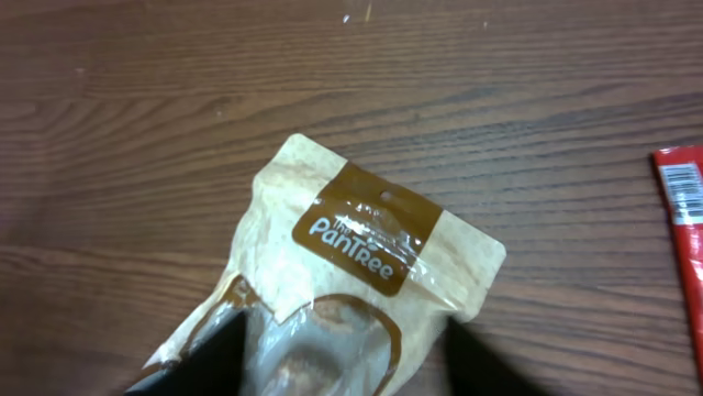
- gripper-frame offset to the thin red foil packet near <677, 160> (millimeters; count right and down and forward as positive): +178, -10, +112
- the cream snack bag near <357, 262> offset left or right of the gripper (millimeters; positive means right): +5
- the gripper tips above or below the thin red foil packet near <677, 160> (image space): below
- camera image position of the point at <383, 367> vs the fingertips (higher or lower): lower
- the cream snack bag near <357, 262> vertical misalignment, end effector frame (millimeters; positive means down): +46
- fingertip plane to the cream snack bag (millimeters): 96
